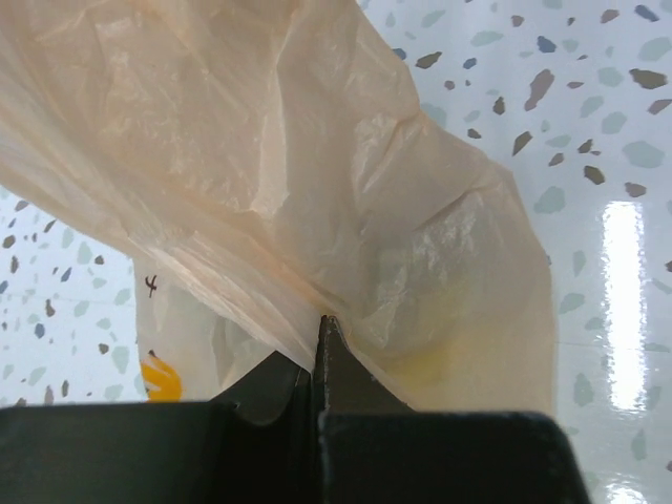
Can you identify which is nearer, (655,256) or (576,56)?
(655,256)

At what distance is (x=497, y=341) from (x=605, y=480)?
8.7 centimetres

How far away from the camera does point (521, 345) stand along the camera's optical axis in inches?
8.90

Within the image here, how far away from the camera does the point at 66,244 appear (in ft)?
1.308

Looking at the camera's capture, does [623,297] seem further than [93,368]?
No

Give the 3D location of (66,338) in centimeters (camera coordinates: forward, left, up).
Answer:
(36.9, 25.2, -7.6)

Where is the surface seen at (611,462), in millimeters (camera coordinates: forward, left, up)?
(210, -140, -108)

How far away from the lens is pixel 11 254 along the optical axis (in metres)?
0.425

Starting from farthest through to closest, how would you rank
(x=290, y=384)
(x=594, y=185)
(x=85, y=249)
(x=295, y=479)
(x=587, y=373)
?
(x=85, y=249)
(x=594, y=185)
(x=587, y=373)
(x=290, y=384)
(x=295, y=479)

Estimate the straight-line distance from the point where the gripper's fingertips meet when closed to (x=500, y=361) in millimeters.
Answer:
125

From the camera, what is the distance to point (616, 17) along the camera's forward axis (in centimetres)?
26.2

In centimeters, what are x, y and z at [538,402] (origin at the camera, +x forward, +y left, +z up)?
(22.4, -10.8, -8.1)

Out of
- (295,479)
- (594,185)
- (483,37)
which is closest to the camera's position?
(295,479)

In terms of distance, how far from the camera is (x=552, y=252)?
24.3 cm

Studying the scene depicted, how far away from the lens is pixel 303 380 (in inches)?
3.46

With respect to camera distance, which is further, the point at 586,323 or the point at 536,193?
the point at 536,193

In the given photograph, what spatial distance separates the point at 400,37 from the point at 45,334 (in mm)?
411

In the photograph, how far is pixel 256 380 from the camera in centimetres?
8.7

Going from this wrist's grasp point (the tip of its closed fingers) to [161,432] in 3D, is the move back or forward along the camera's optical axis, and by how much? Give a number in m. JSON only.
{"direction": "back", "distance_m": 0.116}

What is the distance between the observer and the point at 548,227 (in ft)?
0.812

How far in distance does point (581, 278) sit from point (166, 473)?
10.00 inches

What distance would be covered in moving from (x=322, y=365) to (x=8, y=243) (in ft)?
1.600

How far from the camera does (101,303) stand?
0.364m

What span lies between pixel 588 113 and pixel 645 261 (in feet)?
0.322

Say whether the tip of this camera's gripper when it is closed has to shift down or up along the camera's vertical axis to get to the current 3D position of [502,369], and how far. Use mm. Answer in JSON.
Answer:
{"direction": "down", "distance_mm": 38}

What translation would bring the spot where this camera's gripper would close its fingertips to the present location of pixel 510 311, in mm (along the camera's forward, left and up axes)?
(76, -101, -6)

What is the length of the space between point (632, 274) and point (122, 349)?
1.227ft
